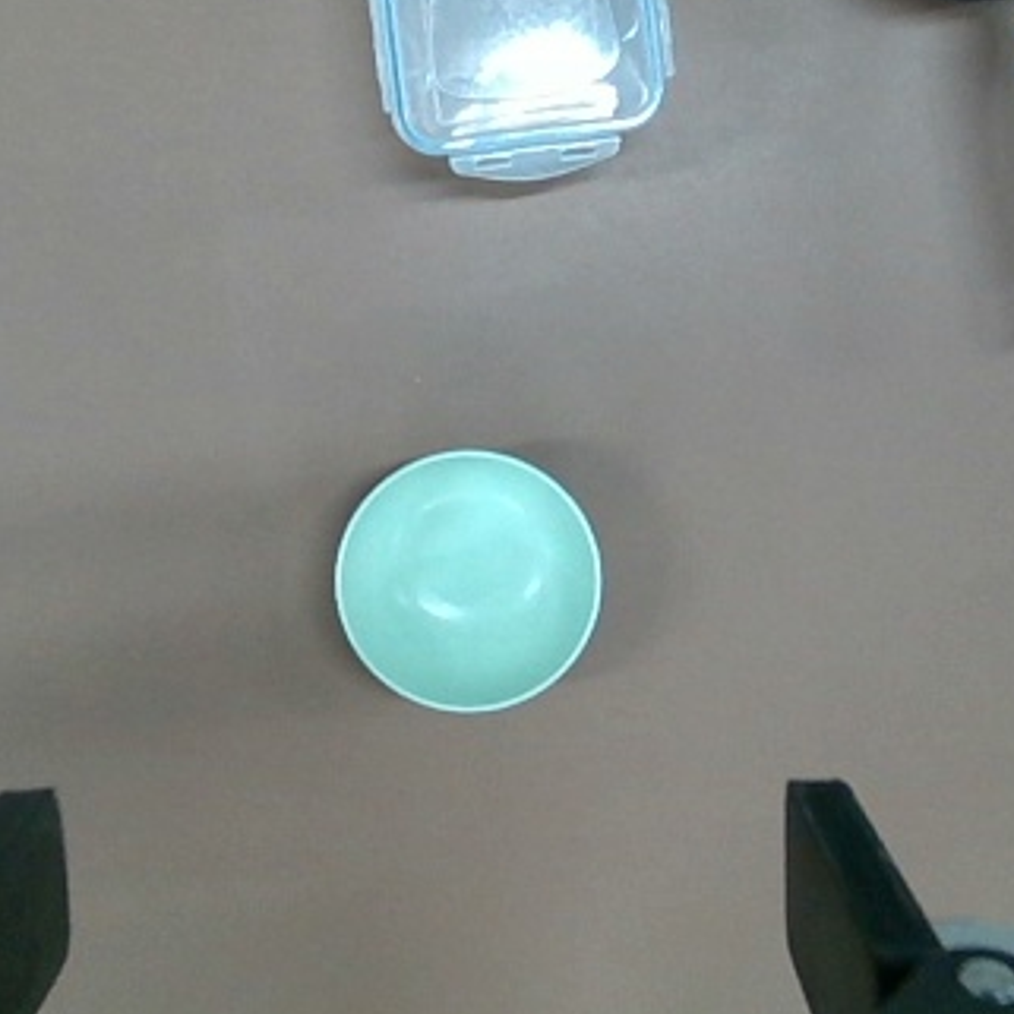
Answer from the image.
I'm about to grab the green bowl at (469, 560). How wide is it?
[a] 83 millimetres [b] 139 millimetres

[b]

